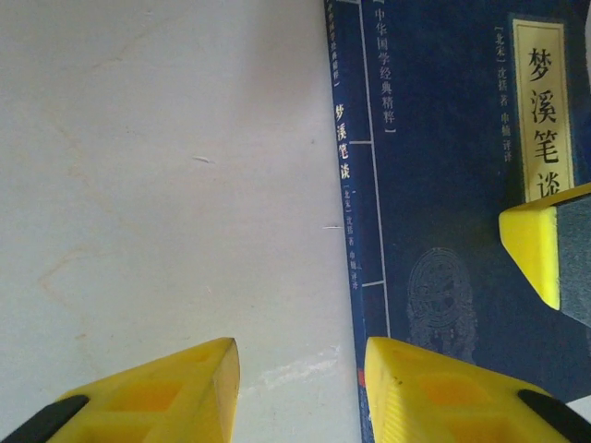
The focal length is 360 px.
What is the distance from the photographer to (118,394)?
0.214ft

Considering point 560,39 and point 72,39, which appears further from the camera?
point 560,39

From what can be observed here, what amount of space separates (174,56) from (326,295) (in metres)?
0.092

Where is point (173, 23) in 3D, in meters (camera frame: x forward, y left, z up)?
(0.109, 0.037, 0.060)

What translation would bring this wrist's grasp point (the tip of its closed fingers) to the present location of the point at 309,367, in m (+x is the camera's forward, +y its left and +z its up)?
(0.033, -0.003, -0.016)

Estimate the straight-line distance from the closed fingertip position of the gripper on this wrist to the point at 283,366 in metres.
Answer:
0.032

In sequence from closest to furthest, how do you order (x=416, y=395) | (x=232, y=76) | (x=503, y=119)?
(x=416, y=395), (x=232, y=76), (x=503, y=119)

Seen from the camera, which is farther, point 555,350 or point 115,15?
point 555,350

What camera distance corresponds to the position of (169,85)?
0.108 metres

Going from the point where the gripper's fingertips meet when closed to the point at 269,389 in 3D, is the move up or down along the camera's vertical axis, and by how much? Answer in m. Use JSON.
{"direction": "down", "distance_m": 0.021}

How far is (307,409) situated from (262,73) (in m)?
0.116

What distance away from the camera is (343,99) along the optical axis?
0.418 ft

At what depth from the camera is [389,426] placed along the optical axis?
0.233 feet

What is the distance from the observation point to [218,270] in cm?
11.4

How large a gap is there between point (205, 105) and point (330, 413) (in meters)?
0.113

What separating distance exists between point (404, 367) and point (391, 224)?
6.7 centimetres

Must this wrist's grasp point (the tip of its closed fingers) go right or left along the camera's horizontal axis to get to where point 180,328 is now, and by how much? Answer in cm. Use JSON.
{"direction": "left", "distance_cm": 3.6}

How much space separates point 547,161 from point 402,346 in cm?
13.0

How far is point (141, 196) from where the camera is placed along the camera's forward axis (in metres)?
0.105

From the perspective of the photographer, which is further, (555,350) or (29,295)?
(555,350)

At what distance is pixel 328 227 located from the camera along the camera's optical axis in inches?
5.12

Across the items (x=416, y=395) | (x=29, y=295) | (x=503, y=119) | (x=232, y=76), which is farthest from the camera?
(x=503, y=119)

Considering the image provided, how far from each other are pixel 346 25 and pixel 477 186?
8.1 centimetres

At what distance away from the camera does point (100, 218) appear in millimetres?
100

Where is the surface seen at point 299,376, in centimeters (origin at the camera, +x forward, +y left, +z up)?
(12.5, -0.1, -5.3)

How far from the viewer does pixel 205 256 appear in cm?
11.2

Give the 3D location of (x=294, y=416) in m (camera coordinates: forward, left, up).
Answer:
(0.124, 0.001, -0.067)
